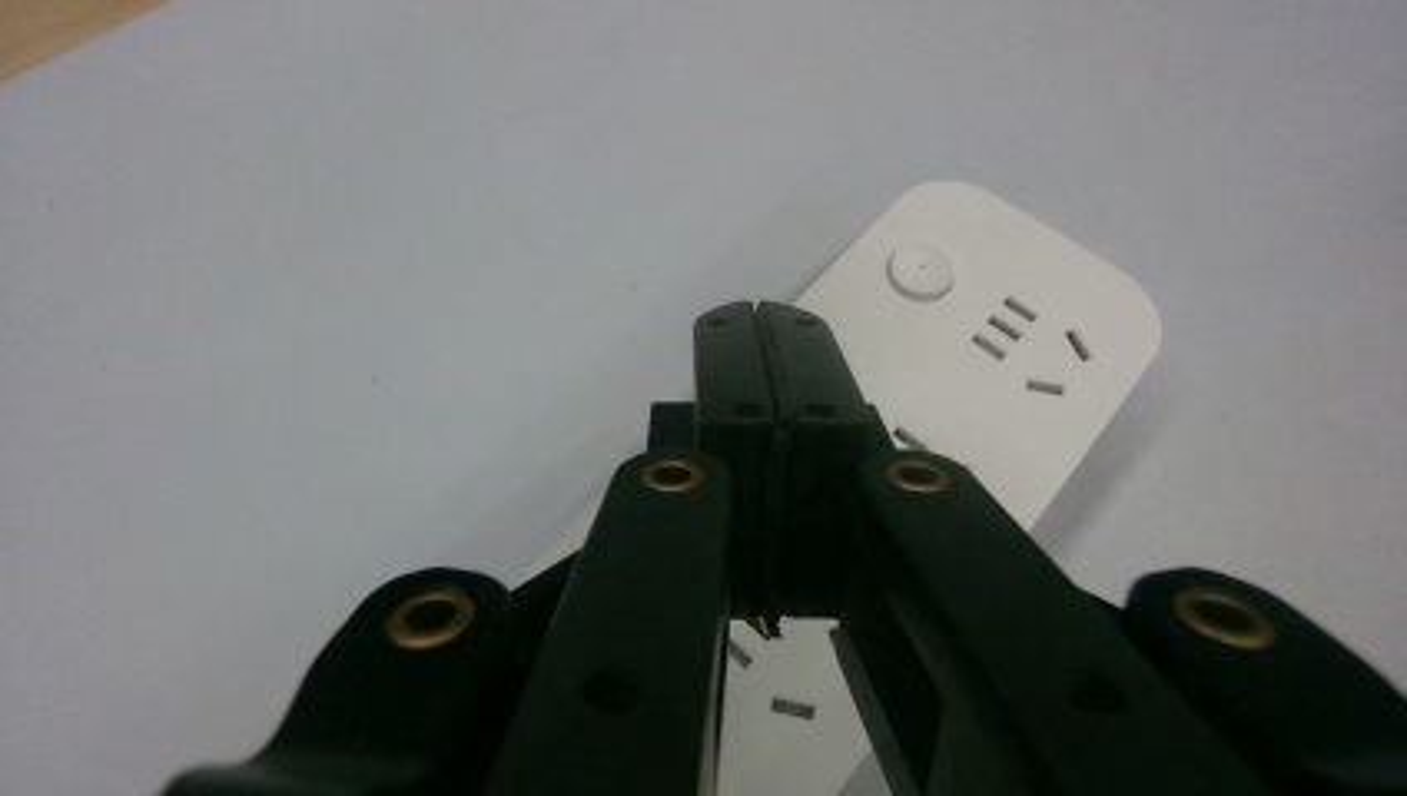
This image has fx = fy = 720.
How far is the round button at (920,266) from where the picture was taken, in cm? It's 16.7 cm away.
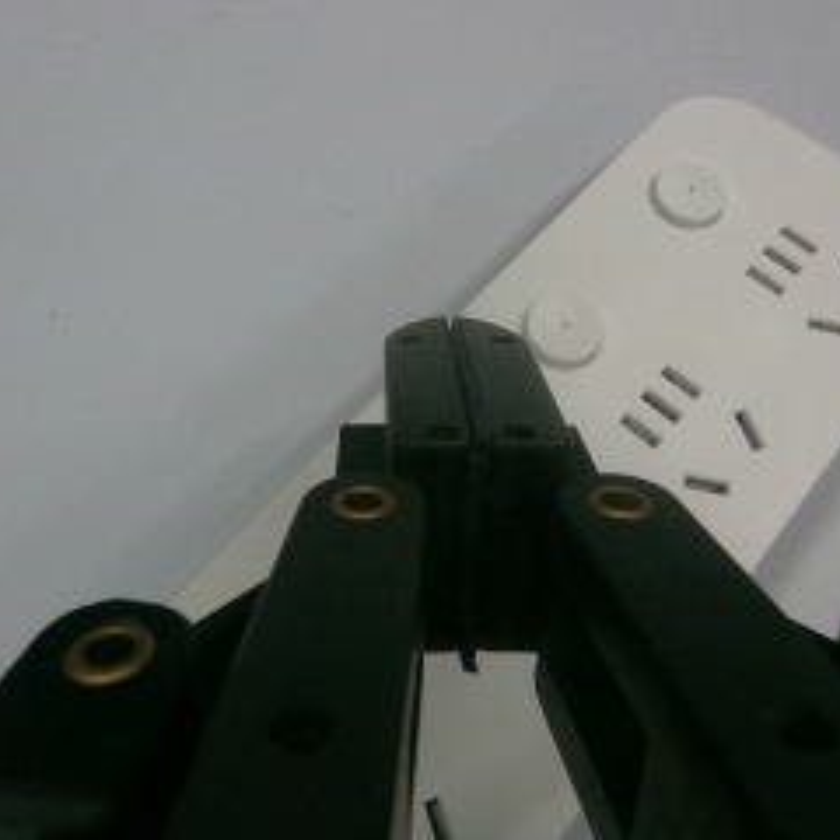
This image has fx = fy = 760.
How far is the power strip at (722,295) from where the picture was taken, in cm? It's 14.9 cm away.
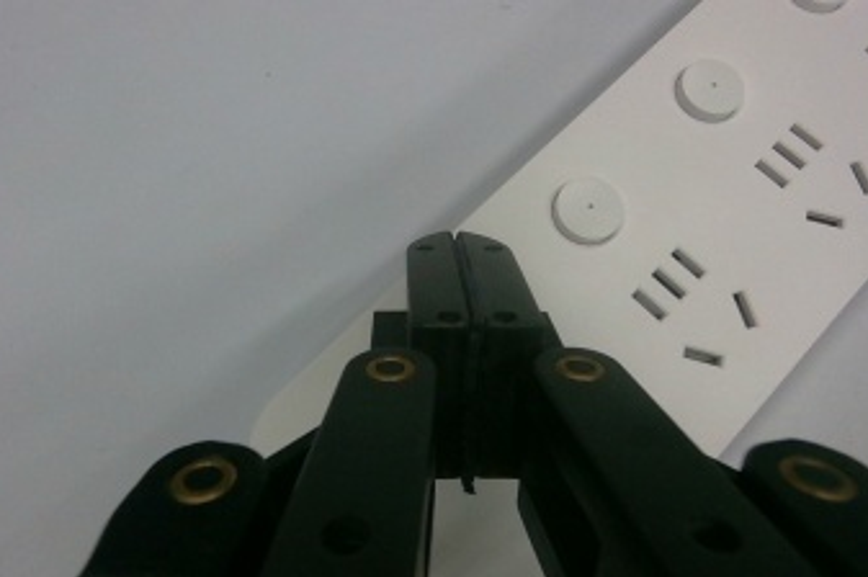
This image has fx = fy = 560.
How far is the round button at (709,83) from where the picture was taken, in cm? It's 12.8 cm away.
